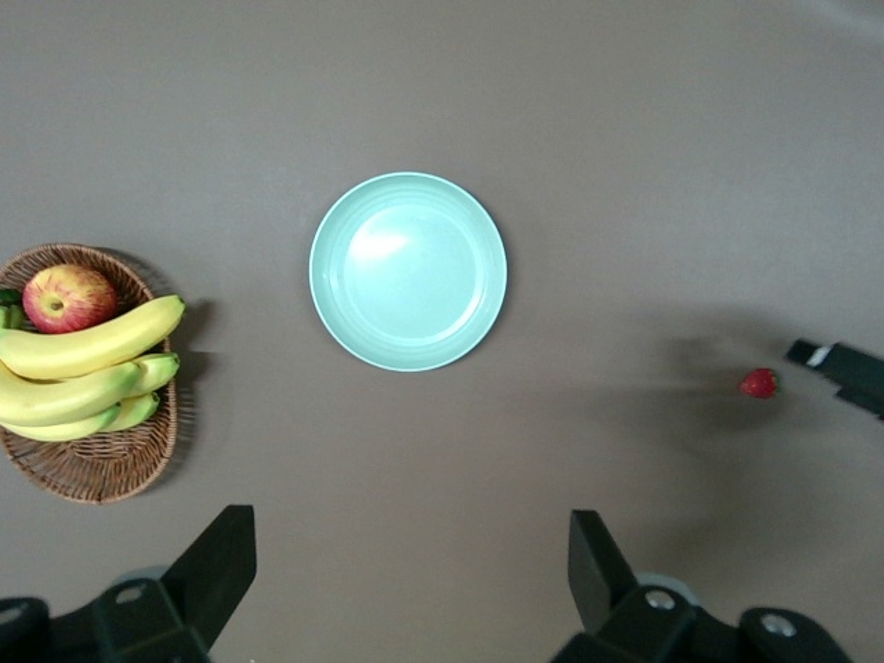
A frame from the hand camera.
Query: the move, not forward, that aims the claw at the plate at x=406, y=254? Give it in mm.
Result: left 31 / up 112
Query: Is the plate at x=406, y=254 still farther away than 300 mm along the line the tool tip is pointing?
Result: yes
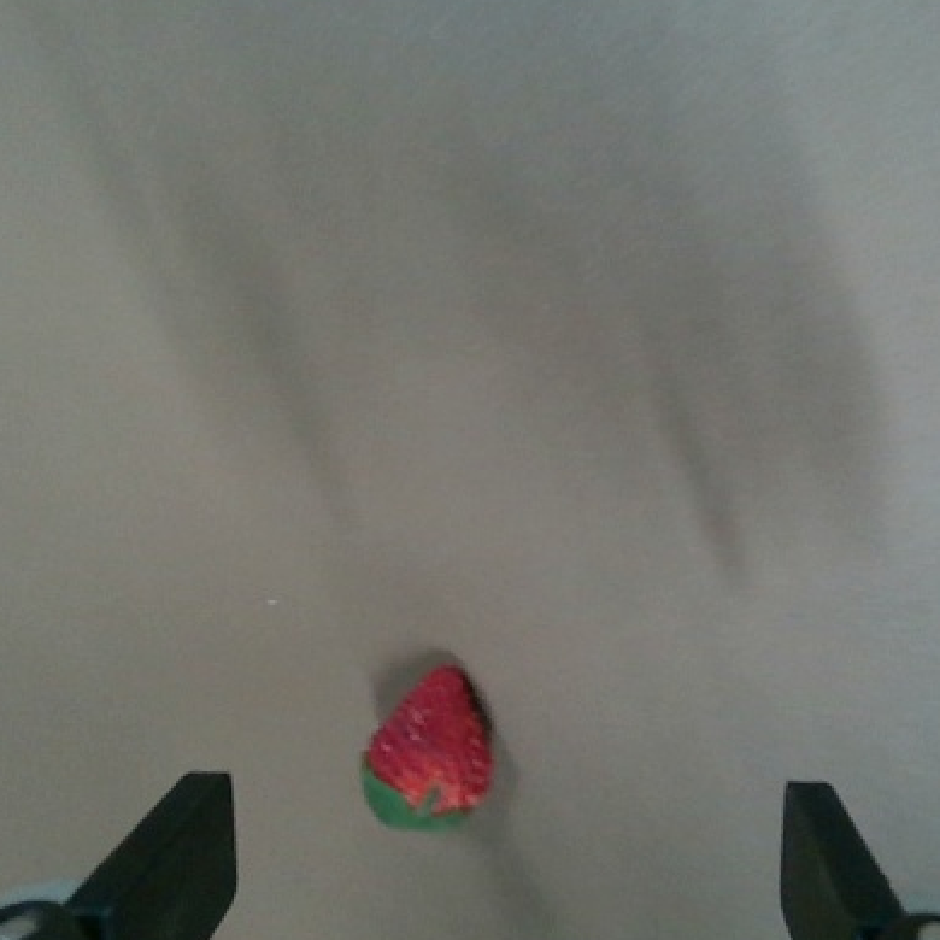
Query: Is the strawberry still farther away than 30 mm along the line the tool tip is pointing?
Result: yes
